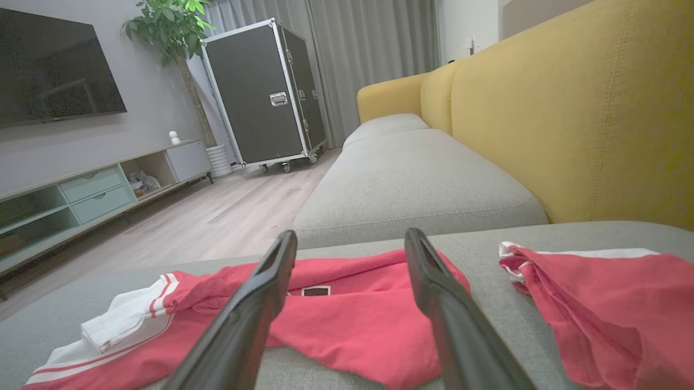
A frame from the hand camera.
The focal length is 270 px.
Input: How far from the camera would you say the spot at pixel column 542, row 309 is? I need it in meters.
Output: About 0.19 meters.
Input: Which is closest to the camera between the spot at pixel column 463, row 31 and the spot at pixel column 329, row 363?
Output: The spot at pixel column 329, row 363 is in front.
Input: How far from the camera would you say the spot at pixel column 272, row 182 is? I need it in meters.
Output: 2.42 meters from the camera.
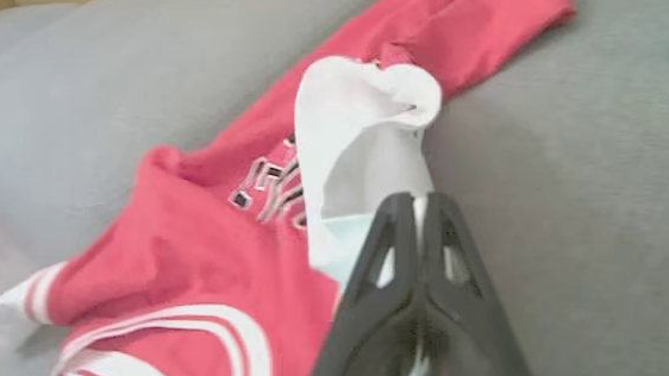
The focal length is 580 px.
Input: How far from the camera would you say the spot at pixel column 173, row 160 is? I need it in meters.
Output: About 0.40 meters.
Input: Which is closest to the camera between the spot at pixel column 656, row 223 and the spot at pixel column 125, row 177?
Output: The spot at pixel column 656, row 223 is in front.
Input: How far from the camera would you say the spot at pixel column 532, row 16 is? I need it in meters.
Output: 0.35 meters from the camera.
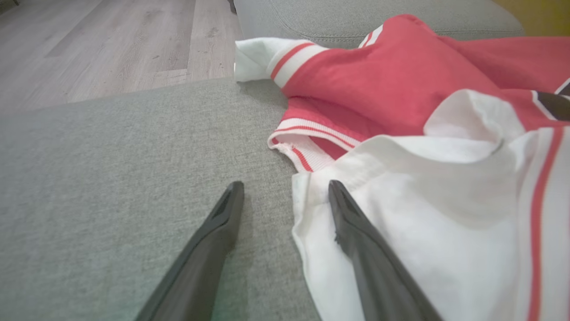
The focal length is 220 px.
Input: How far from the camera would you say the spot at pixel column 316, row 109 is? I need it in meters.
Output: About 0.13 meters.
Input: Which is closest to the camera between the spot at pixel column 147, row 271 and the spot at pixel column 339, row 167?
Output: The spot at pixel column 147, row 271 is in front.
Input: How far from the camera would you say the spot at pixel column 104, row 240 is? I need it in meters.
Output: 0.09 meters from the camera.
